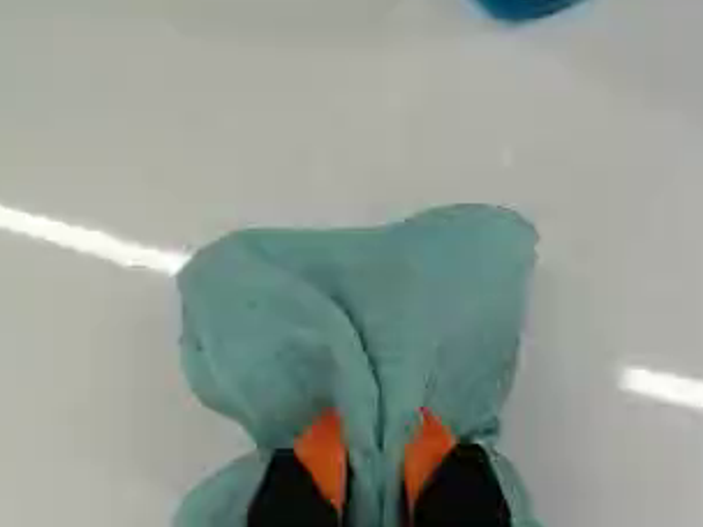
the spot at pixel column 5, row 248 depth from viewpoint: 306 millimetres
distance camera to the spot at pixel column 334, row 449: 135 millimetres
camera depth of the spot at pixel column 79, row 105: 355 millimetres
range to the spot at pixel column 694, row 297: 279 millimetres
